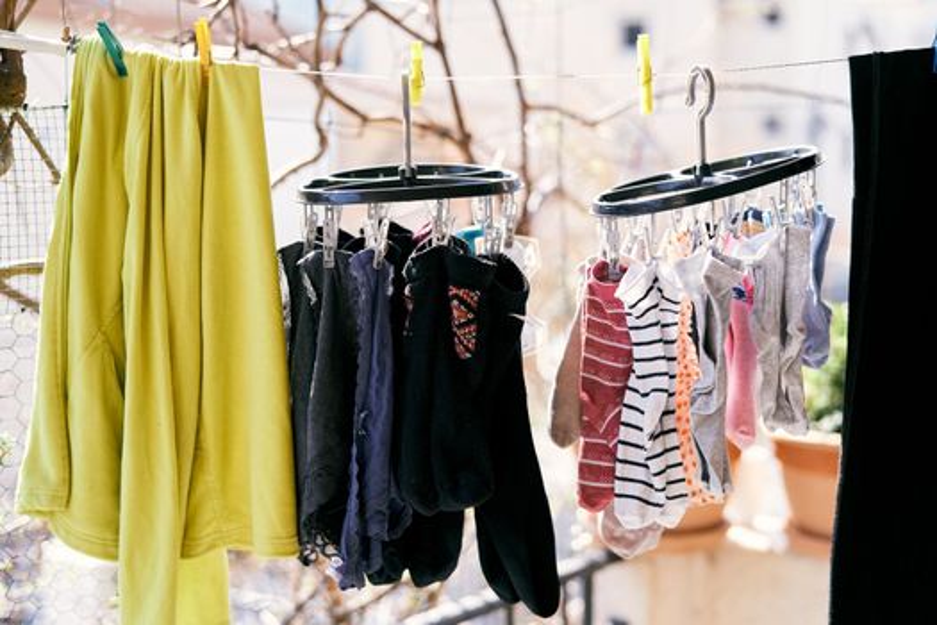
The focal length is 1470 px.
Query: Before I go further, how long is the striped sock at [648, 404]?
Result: 0.28 metres
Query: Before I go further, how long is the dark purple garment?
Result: 0.34 metres
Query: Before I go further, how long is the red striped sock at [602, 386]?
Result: 0.27 metres
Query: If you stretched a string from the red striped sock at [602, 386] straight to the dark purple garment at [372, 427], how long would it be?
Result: 0.27 metres
